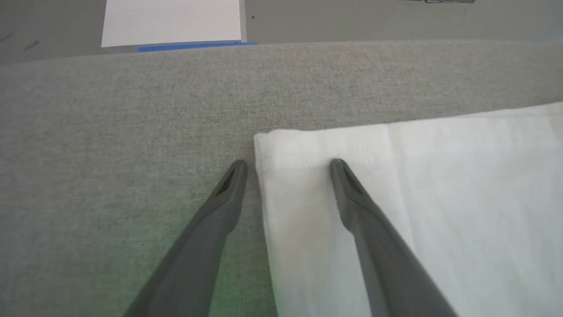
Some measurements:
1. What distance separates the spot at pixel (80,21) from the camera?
0.48m
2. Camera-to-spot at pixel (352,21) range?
0.53m
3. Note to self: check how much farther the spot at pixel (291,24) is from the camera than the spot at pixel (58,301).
0.44m
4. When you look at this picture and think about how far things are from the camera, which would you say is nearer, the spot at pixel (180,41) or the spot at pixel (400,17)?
the spot at pixel (180,41)
